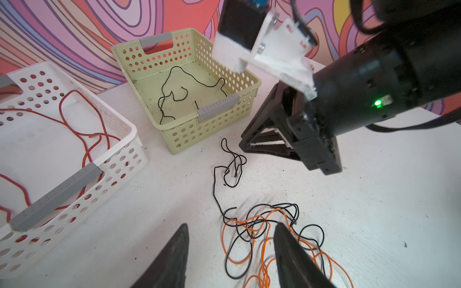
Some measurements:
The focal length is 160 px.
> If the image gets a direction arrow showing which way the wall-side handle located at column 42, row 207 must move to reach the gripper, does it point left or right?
right
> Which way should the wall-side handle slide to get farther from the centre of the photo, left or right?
left
